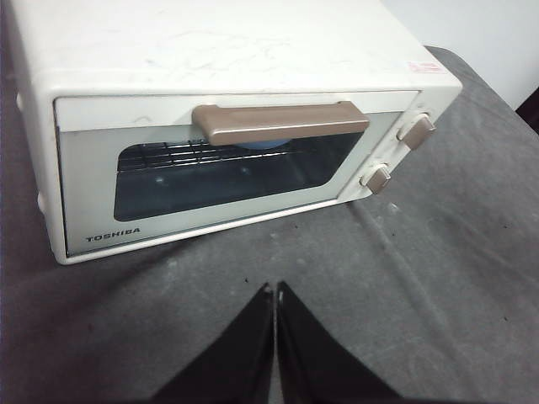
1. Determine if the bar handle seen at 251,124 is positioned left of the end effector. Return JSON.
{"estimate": true}
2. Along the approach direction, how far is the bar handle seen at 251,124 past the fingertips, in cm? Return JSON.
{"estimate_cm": 14.0}
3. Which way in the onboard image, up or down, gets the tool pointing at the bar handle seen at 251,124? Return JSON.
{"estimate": "up"}
